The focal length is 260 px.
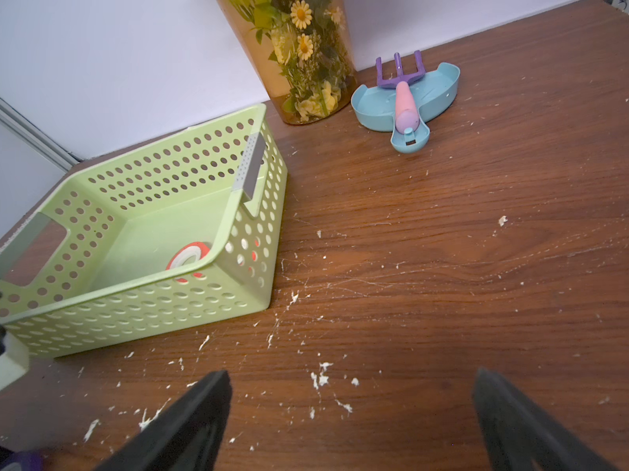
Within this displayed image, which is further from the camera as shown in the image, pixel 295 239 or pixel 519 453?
pixel 295 239

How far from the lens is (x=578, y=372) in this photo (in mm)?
137

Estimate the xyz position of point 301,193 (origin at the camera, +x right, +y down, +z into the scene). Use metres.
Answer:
(-0.014, -0.049, 0.330)

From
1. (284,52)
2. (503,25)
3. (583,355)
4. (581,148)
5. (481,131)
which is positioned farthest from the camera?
(503,25)

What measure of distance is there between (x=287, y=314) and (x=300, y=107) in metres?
0.305

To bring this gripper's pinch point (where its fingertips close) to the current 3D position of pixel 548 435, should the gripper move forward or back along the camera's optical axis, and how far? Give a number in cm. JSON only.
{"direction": "back", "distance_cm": 4.1}

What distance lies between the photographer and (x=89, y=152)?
0.721 metres

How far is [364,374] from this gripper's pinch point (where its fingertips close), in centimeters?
10.0

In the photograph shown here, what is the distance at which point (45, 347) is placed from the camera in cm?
28.2

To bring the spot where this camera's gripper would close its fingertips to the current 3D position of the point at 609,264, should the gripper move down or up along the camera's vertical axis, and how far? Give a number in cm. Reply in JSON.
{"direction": "up", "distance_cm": 3.3}

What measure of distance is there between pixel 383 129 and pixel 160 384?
1.142 feet

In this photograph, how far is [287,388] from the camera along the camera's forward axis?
0.198 metres

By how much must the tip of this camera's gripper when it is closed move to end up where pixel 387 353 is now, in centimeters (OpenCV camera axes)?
(4.4, 2.7, 9.0)

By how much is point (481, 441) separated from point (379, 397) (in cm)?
6.0

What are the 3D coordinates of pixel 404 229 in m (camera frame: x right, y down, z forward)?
(0.086, -0.006, 0.241)

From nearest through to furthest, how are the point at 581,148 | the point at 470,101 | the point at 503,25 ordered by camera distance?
1. the point at 581,148
2. the point at 470,101
3. the point at 503,25

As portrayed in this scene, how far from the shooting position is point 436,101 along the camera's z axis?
0.303 m

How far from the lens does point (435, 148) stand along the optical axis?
0.290 m

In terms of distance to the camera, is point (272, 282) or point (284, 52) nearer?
point (272, 282)

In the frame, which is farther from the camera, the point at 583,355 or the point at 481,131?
the point at 481,131

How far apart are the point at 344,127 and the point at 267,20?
6.02 inches

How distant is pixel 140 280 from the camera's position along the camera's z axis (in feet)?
0.647

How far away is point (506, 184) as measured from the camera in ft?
0.749

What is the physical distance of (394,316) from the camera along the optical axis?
198 mm

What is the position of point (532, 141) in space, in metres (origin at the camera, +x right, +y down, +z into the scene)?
(0.220, -0.089, 0.247)

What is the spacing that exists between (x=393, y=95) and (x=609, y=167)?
255mm

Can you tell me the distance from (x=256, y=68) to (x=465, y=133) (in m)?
0.296
